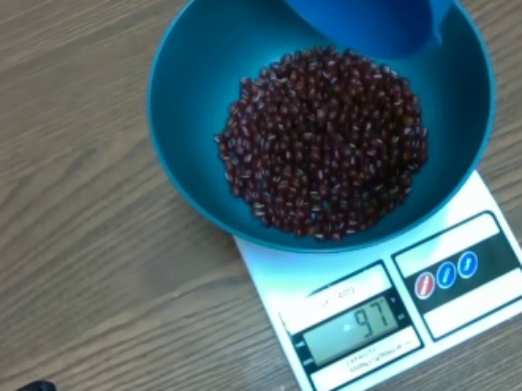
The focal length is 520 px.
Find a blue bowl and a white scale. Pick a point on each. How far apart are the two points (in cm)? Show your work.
Blue bowl: at (236, 29), depth ~ 29.3 cm
White scale: at (372, 307), depth ~ 29.8 cm
Gap in the image plane ~ 17.8 cm
Depth gap = 29.8 - 29.3 = 0.5 cm
Total distance = sqrt(gap in the image plane**2 + depth gap**2) = sqrt(17.8**2 + 0.5**2) = 17.8 cm
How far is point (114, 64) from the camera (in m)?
0.37
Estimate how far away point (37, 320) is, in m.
0.32
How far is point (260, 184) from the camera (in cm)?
29.5
